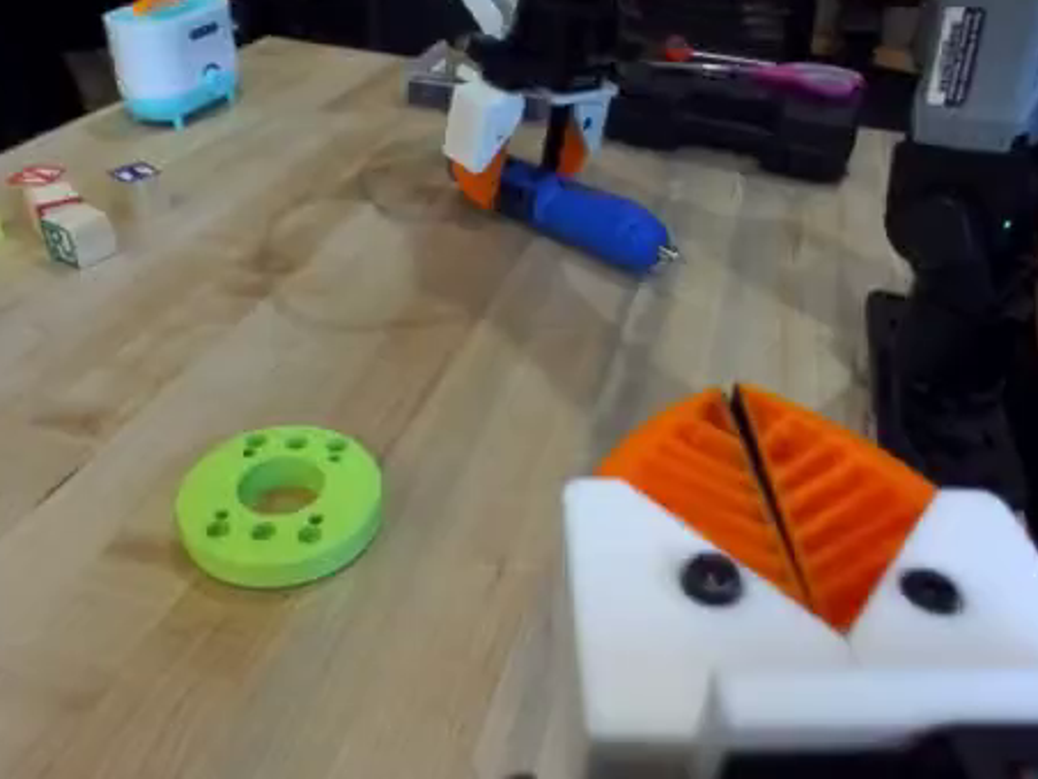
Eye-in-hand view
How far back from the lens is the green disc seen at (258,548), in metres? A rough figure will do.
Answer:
About 0.35 m.
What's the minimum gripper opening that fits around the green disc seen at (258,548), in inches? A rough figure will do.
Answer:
About 3 in.
